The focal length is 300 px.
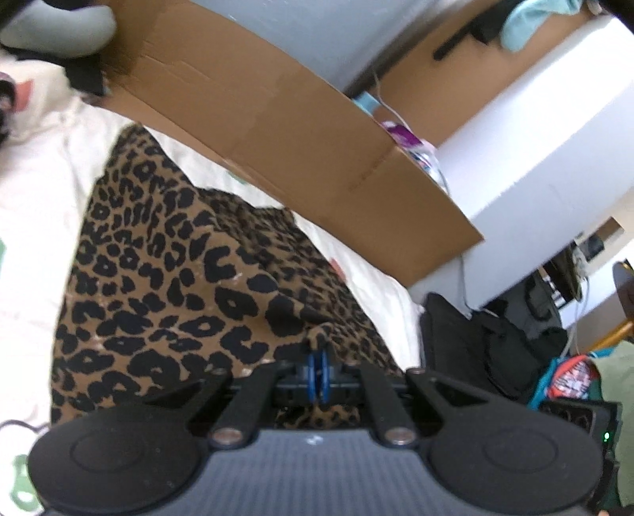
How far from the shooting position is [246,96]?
0.409 m

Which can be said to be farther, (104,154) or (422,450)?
(104,154)

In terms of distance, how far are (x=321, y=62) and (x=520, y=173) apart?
1.513 ft

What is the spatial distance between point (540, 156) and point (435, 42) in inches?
16.99

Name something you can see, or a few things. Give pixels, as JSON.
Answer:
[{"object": "bed", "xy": [32, 191]}]

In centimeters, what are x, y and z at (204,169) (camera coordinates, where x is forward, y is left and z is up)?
(41.6, 17.5, 16.9)

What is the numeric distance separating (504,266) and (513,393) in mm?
295

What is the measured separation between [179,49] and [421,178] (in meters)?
0.491

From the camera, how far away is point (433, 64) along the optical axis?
590mm

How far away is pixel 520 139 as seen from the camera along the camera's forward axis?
0.485 m

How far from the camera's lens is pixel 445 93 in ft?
2.080

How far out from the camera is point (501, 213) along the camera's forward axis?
498 mm

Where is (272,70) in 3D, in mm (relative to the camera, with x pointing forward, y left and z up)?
(379, 67, 330)

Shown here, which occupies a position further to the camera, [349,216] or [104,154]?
[349,216]

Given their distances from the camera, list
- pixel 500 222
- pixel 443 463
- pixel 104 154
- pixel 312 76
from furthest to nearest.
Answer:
pixel 500 222 > pixel 312 76 > pixel 104 154 > pixel 443 463

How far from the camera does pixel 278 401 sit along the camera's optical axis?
0.093m

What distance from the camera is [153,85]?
0.390 m

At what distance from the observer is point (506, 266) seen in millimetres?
572
